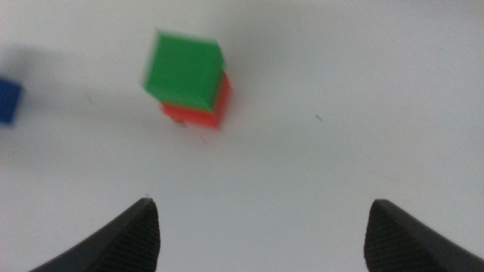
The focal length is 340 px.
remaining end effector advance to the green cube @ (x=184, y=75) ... 6.3 inches
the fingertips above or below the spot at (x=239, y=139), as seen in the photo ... below
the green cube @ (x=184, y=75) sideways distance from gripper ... 2.0 inches to the left
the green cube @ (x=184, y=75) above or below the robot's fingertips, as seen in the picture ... above
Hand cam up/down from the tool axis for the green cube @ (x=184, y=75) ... up
